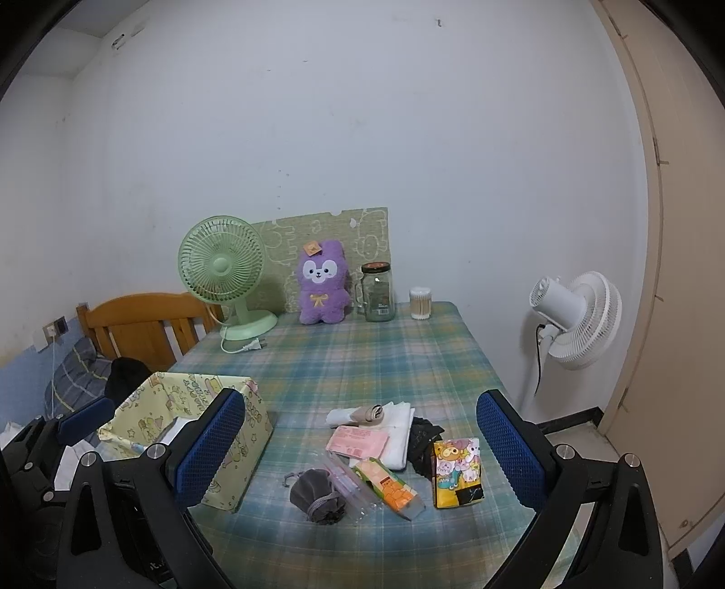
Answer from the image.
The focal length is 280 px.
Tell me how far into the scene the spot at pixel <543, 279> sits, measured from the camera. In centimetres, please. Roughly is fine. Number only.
63
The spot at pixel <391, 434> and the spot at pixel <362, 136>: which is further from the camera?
spot at pixel <362, 136>
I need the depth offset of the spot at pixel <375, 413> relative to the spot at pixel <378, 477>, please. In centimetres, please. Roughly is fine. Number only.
9
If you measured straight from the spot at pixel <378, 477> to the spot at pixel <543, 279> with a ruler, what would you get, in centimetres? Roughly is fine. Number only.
67
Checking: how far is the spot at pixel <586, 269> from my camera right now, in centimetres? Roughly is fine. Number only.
73
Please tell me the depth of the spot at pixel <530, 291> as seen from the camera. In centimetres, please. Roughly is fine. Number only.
78
